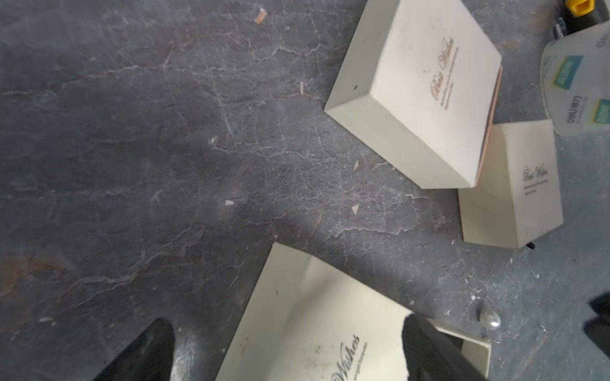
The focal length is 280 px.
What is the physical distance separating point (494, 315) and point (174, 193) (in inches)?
9.70

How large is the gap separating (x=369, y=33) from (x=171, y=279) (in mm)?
153

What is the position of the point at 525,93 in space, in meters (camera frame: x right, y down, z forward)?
(0.219, -0.091, 0.290)

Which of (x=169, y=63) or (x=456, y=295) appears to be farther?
(x=456, y=295)

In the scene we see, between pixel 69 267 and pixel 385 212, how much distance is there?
162 millimetres

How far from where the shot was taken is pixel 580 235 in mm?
352

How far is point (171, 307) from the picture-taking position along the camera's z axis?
11.6 centimetres

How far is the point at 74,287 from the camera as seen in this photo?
0.098m

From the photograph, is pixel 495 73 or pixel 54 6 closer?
pixel 54 6

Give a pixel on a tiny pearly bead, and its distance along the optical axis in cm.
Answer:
(490, 319), 22.9 cm

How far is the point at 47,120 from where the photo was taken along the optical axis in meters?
0.094

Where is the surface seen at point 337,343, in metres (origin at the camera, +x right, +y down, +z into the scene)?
(0.013, 0.057, 0.116)

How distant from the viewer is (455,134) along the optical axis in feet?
0.533

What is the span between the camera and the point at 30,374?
0.092 metres

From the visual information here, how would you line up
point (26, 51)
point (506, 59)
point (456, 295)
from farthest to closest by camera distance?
1. point (506, 59)
2. point (456, 295)
3. point (26, 51)

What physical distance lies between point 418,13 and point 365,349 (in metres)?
0.156

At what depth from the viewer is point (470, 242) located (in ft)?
0.762

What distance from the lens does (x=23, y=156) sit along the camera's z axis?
0.296 ft
